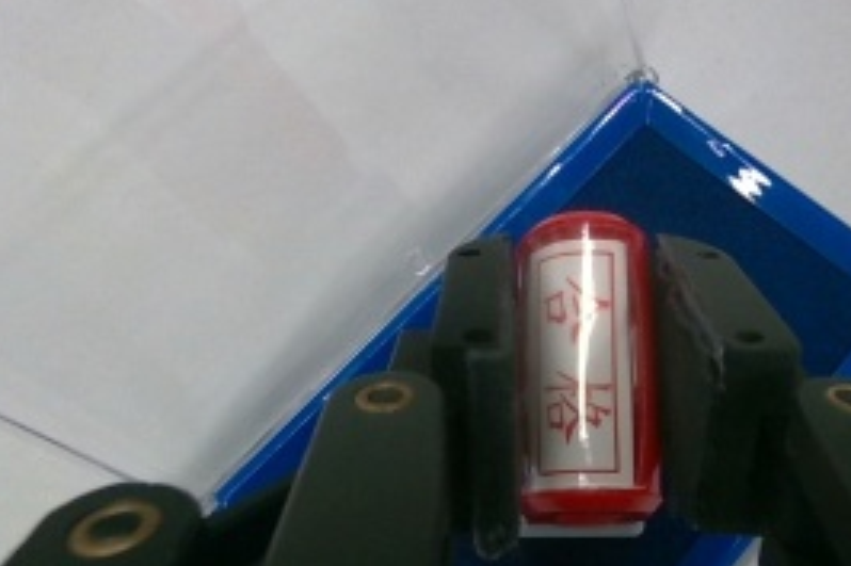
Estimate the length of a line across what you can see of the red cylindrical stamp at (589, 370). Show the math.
True size ≈ 4.8 cm
Edges: (587, 212), (592, 525)
Apparent size = √((592 - 587)² + (525 - 212)²) = 313 px
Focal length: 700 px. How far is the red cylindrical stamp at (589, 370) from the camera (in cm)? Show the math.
Distance from the camera = focal length × true size / apparent size = 700 × 4.8 / 313 = 10.7 cm
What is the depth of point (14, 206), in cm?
17.4
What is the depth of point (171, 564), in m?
0.058
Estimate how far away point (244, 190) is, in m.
0.173
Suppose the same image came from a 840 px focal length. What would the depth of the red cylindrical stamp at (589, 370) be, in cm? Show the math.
Distance from the camera = focal length × true size / apparent size = 840 × 4.8 / 313 = 12.9 cm
